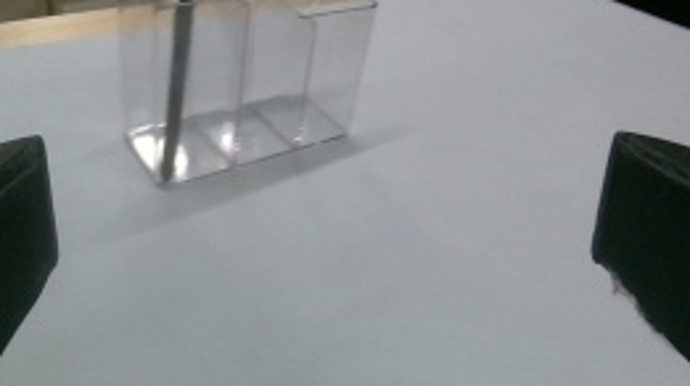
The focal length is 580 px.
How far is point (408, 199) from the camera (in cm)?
30.9
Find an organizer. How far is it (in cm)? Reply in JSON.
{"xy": [281, 33], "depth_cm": 28.1}
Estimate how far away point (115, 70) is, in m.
0.397
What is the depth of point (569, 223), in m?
0.305
